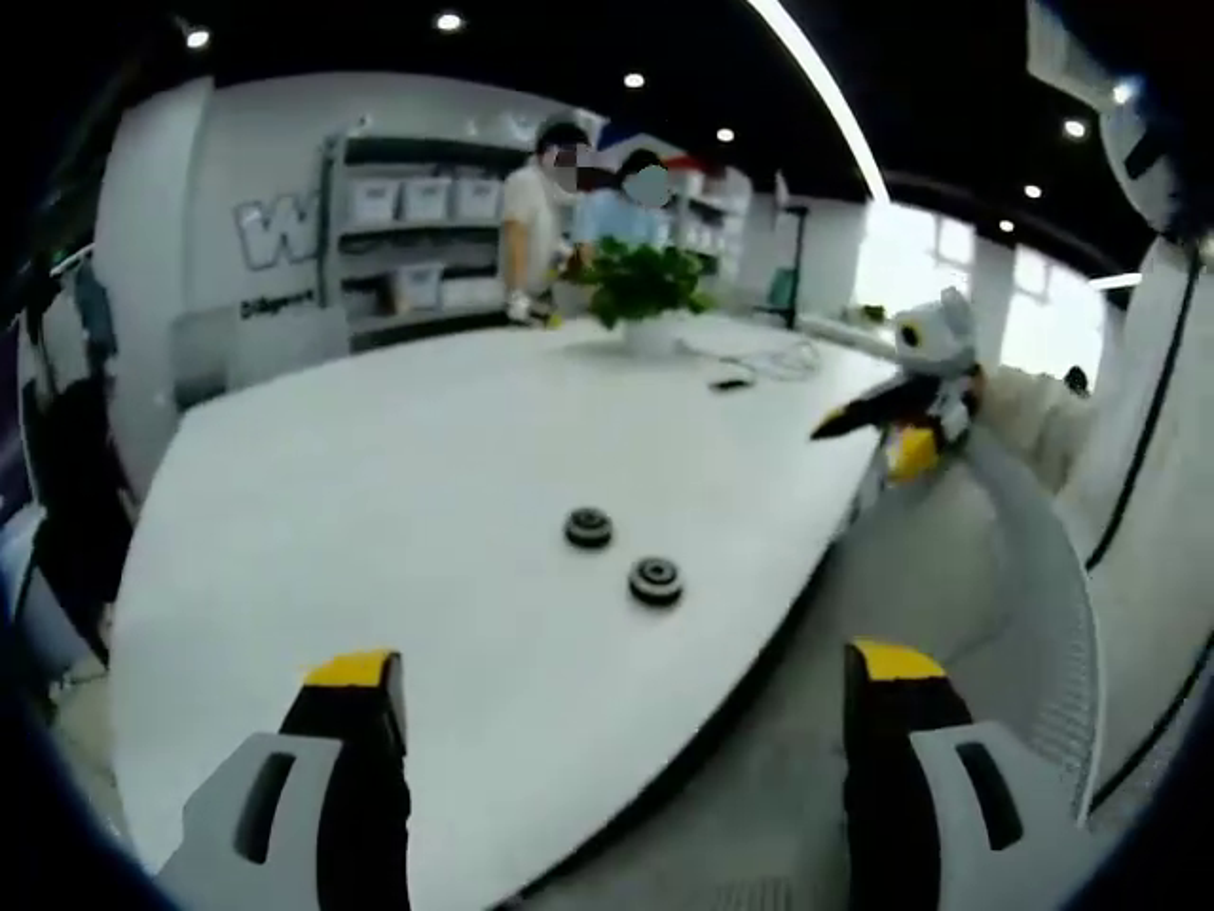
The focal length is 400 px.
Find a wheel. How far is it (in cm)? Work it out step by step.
Position in the image: (588, 530)
Opposite edges: (564, 528), (611, 528)
Span in the image = 611 − 564 = 47 px
Physical span ≈ 4.2 cm
Depth = focal length × physical span / span in the image = 400 × 4.2 / 47 = 35.7 cm
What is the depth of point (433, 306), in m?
2.201
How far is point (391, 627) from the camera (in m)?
0.247
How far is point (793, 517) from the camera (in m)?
0.411
